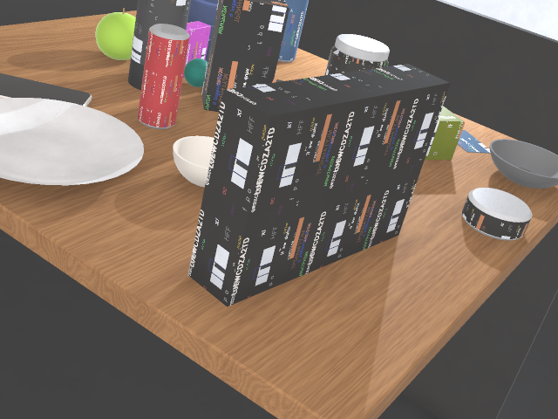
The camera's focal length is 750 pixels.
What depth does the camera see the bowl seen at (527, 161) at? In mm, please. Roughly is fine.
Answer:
Around 1203 millimetres
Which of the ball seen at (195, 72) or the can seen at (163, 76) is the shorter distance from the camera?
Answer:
The can
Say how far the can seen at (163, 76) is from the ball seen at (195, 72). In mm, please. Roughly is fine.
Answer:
Around 188 millimetres
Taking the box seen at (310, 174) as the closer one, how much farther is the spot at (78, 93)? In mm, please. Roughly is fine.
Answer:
Around 351 millimetres
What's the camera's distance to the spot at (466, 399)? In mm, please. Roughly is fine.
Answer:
Around 1735 millimetres
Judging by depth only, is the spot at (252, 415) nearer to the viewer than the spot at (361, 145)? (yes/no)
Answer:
No
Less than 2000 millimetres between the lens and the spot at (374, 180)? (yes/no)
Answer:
Yes
